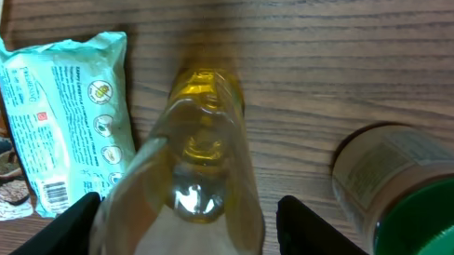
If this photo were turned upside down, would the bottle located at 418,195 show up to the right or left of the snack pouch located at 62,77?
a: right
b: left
b
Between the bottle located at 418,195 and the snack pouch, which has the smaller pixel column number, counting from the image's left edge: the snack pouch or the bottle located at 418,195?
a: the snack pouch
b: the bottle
a
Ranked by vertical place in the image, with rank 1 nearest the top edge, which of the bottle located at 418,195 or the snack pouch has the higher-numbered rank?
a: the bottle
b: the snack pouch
a
